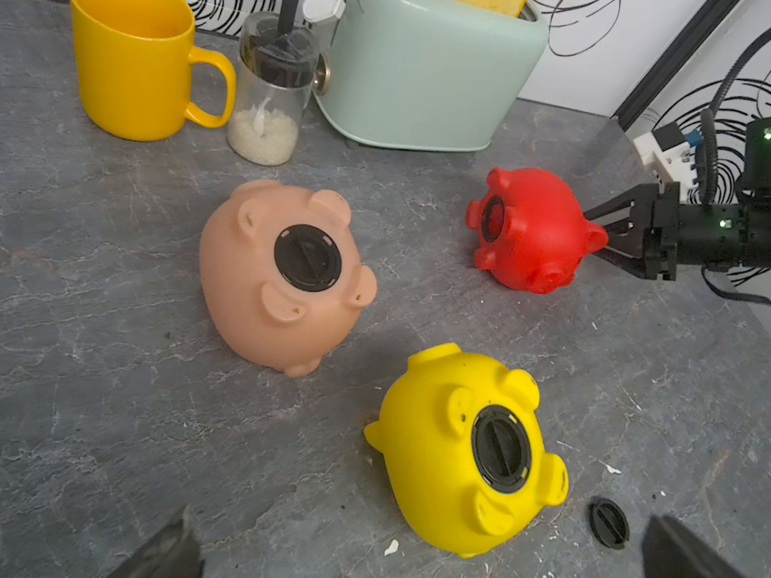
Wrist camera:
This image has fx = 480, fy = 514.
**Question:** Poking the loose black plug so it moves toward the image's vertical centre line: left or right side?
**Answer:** Right

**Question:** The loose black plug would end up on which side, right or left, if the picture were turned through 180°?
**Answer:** Left

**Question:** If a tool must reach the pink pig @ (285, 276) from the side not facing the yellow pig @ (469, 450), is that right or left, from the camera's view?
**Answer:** Left

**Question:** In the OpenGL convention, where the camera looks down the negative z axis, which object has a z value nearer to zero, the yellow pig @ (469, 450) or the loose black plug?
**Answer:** The yellow pig

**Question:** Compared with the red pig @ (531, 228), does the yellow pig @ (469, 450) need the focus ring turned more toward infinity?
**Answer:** No

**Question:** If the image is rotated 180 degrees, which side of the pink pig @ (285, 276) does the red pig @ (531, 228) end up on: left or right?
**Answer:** Left

